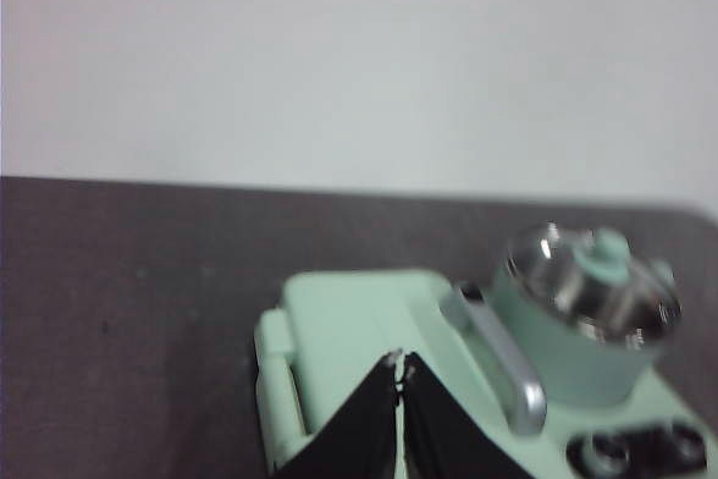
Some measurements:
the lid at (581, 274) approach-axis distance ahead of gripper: 33.7 cm
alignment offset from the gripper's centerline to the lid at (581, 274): right: 15.7 cm / down: 12.7 cm
